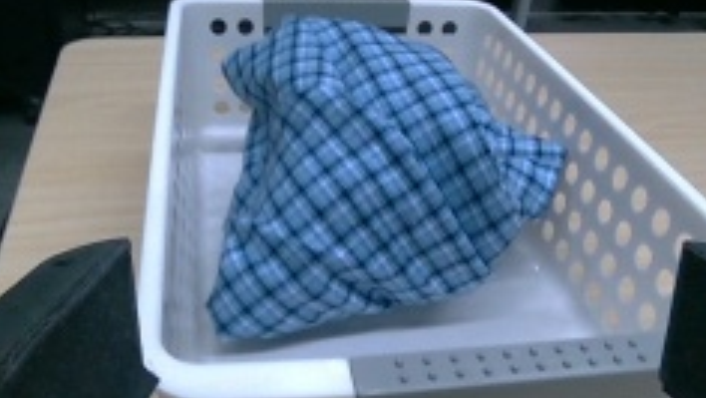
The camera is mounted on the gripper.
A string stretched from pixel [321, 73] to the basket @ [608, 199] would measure 12 centimeters.
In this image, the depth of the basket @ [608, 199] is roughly 25 centimeters.
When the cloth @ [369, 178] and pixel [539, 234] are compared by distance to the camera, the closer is the cloth @ [369, 178].
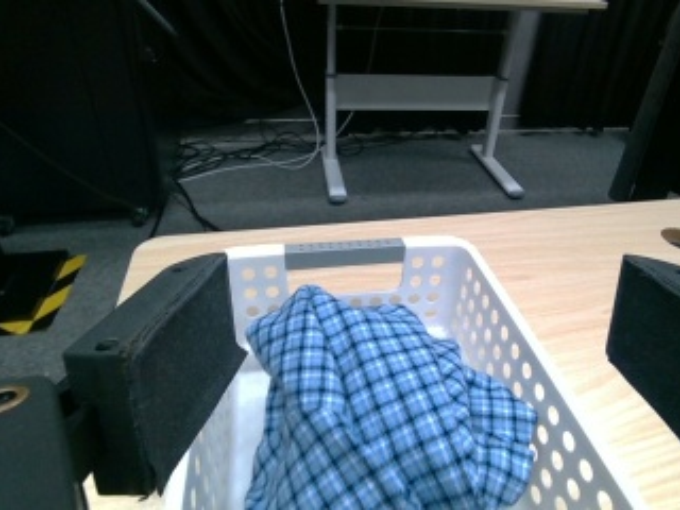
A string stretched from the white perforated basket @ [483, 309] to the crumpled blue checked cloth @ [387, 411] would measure 12 centimeters.
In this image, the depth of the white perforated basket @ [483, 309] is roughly 28 centimeters.
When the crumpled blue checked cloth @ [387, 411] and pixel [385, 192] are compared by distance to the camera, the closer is the crumpled blue checked cloth @ [387, 411].
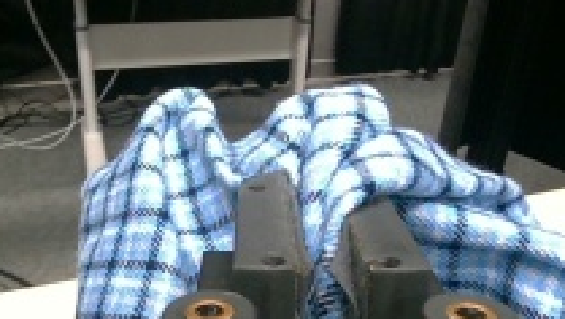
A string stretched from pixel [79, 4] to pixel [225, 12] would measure 52 centimeters.
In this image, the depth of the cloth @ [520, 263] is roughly 10 centimeters.
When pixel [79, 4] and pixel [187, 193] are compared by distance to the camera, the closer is pixel [187, 193].
